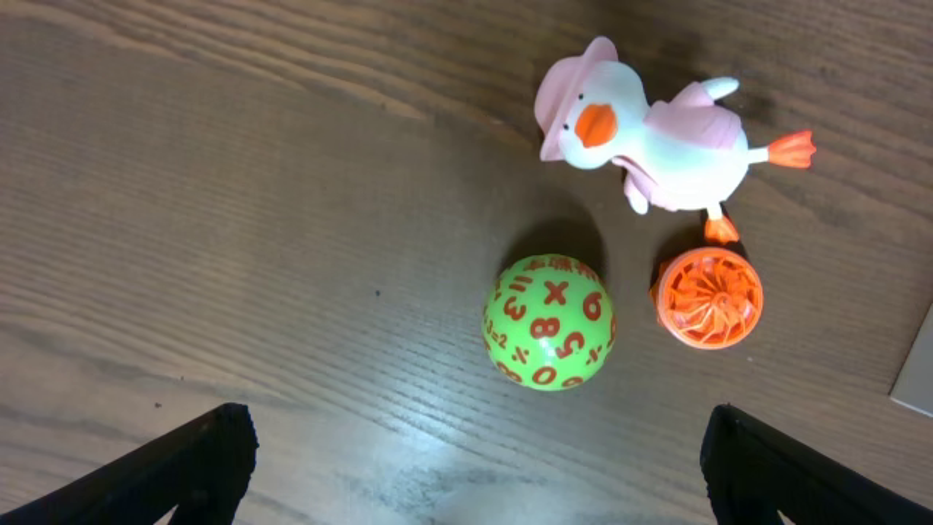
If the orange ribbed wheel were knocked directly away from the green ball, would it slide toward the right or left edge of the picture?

right

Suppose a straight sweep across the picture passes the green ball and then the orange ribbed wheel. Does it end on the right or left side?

right

